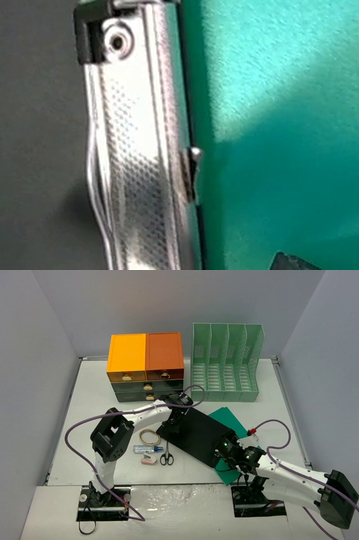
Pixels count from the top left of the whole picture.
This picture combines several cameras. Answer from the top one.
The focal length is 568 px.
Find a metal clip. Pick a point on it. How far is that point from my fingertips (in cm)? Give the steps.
Where the fingertips would meet: at (98, 269), depth: about 14.9 cm
Metal clip: at (142, 184), depth: about 15.3 cm
Forward = object depth - fingertip depth = 15.3 - 14.9 = 0.4 cm
Right of the fingertips: about 1.2 cm
Down from the fingertips: about -2.2 cm
Straight-line distance = sqrt(forward^2 + right^2 + down^2) = sqrt(0.4^2 + 1.2^2 + (-2.2)^2) = 2.5 cm
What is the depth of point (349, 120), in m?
0.132
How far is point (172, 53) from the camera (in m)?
0.144
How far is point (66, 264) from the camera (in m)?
0.197
